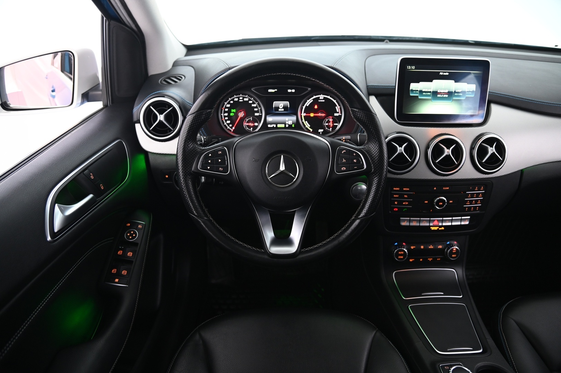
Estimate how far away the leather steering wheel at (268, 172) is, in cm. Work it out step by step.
Edges: (176, 160), (386, 160)
Real span ≈ 38.4 cm
Apparent span = 386 - 176 = 210 px
Focal length ≈ 370 px
Depth = focal length × real span / apparent span = 370 × 38.4 / 210 = 67.7 cm
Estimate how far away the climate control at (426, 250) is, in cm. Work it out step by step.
Edges: (392, 252), (460, 251)
Real span ≈ 17.2 cm
Apparent span = √((460 - 392)² + (252 - 251)²) = 68 px
Depth = focal length × real span / apparent span = 370 × 17.2 / 68 = 93.6 cm
